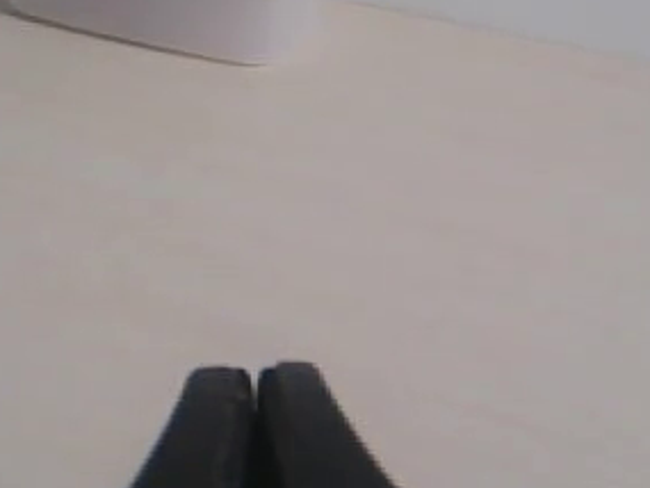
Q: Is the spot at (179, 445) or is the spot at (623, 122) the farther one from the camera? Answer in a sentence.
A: It's the spot at (623, 122).
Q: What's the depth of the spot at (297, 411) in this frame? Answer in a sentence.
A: It's about 10.5 centimetres away.
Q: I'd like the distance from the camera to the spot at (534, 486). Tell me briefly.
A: About 39.6 centimetres from the camera.
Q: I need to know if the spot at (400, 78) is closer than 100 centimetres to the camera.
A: yes
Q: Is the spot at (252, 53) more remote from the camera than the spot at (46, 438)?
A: yes
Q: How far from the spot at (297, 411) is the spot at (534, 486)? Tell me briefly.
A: 30.7 centimetres or so.
